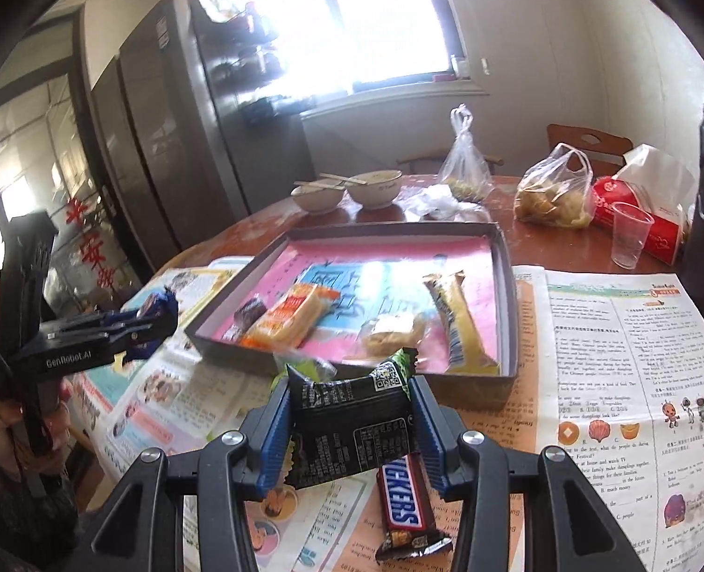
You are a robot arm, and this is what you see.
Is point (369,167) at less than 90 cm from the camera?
No

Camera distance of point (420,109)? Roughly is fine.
About 112 cm

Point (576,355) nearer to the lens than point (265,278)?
Yes

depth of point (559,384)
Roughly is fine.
About 17 cm

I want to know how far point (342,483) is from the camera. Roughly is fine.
About 15 cm

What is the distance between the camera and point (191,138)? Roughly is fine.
About 82 cm

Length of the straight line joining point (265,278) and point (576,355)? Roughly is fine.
About 36 cm

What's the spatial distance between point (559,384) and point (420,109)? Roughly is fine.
About 131 cm

